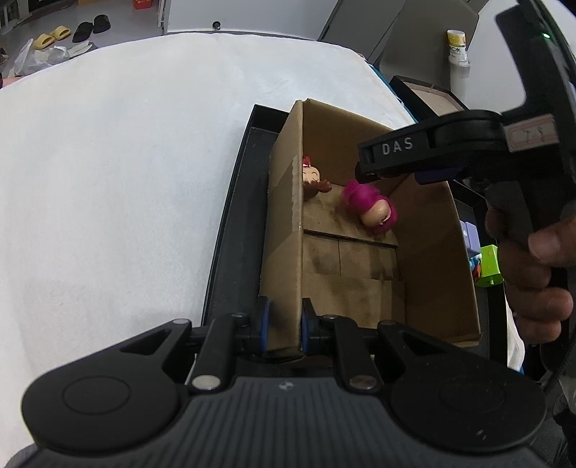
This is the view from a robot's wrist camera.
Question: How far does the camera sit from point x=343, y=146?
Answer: That's 223 millimetres.

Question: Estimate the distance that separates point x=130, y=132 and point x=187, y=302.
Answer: About 189 millimetres apart.

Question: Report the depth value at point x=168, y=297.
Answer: Point x=168, y=297 sits about 184 millimetres away.

